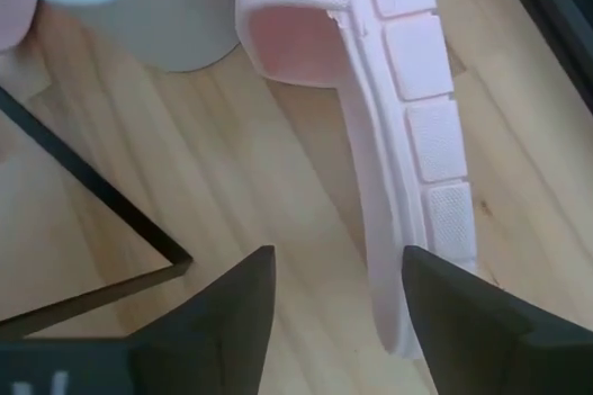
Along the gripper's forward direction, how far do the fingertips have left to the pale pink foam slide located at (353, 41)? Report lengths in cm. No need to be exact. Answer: 2 centimetres
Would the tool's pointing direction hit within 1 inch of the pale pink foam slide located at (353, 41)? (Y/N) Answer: N
